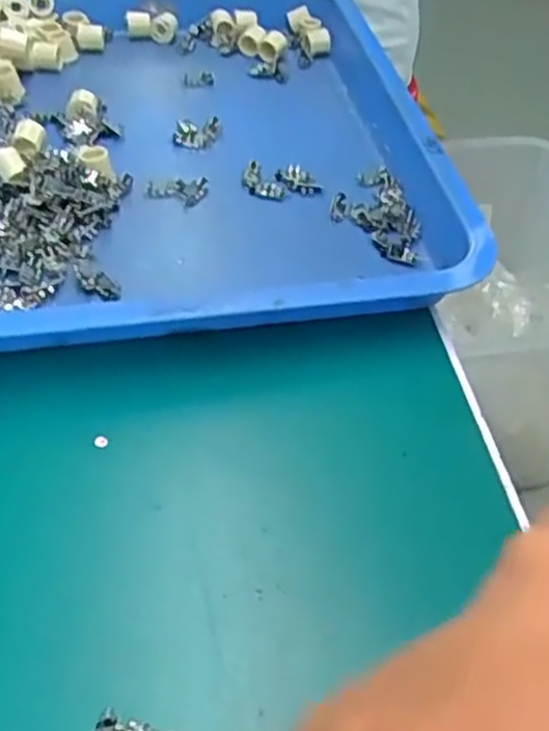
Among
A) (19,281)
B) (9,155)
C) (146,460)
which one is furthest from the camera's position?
(9,155)

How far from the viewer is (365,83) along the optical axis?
0.634 meters

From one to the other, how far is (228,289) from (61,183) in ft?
0.437

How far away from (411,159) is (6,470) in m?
0.327

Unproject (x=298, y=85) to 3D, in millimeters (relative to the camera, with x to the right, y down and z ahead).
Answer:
(22, -230, 669)

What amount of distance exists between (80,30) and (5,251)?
0.284m

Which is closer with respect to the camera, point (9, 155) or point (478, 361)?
point (9, 155)

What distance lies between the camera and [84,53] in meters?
0.687

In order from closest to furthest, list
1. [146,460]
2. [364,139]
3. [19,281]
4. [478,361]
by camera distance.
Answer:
[146,460] → [19,281] → [364,139] → [478,361]

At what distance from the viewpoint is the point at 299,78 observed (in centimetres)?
67.7

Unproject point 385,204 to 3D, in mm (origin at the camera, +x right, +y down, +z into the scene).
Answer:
(76, -108, 536)

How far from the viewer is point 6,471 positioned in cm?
39.7

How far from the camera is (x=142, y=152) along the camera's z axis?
1.847 feet

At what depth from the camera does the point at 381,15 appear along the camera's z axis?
115.0cm

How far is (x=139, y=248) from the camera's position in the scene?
0.504m

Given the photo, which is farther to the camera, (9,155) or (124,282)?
(9,155)

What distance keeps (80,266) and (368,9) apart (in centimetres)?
82.9

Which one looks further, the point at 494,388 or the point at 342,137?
the point at 494,388

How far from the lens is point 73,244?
49.4 centimetres

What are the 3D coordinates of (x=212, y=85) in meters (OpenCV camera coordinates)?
(-0.047, -0.218, 0.645)

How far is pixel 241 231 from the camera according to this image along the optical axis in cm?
52.0

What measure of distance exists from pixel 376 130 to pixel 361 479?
0.973 ft

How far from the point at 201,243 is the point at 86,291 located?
81mm
